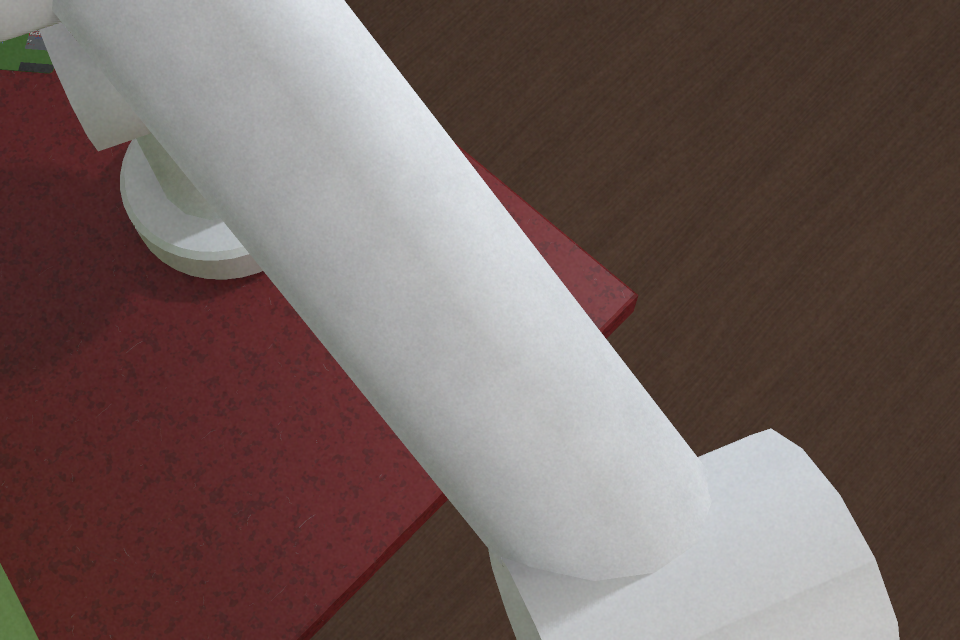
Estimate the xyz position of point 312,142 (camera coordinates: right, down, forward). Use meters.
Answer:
(-0.047, -0.050, 0.324)

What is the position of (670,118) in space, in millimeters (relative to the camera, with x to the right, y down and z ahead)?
(307, -324, 1841)

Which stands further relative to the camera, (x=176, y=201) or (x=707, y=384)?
(x=707, y=384)

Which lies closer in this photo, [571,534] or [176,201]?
[571,534]

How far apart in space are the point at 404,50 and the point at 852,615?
1.658 meters

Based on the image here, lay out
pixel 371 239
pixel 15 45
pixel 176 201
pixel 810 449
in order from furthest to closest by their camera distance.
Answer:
1. pixel 810 449
2. pixel 15 45
3. pixel 176 201
4. pixel 371 239

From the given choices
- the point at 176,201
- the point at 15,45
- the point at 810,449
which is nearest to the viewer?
the point at 176,201

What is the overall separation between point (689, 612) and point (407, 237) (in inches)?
5.43

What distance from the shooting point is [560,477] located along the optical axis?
1.111ft

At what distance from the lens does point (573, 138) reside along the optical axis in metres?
1.827

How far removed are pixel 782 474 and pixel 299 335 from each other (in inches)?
15.87

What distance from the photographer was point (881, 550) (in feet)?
5.151

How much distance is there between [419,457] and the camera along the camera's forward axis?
358 mm

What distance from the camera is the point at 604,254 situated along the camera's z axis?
1.747 meters

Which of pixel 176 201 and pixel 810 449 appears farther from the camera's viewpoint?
pixel 810 449

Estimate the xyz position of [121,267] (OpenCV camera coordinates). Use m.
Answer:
(-0.227, -0.033, 0.723)

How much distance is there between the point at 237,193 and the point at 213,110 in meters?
0.025

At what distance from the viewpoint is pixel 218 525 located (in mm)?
659

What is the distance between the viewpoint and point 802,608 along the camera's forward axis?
0.340m

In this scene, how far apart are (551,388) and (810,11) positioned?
1757 millimetres

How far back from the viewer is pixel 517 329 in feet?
1.105

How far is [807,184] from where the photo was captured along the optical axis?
1.794m

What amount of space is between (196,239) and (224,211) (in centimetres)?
36.0
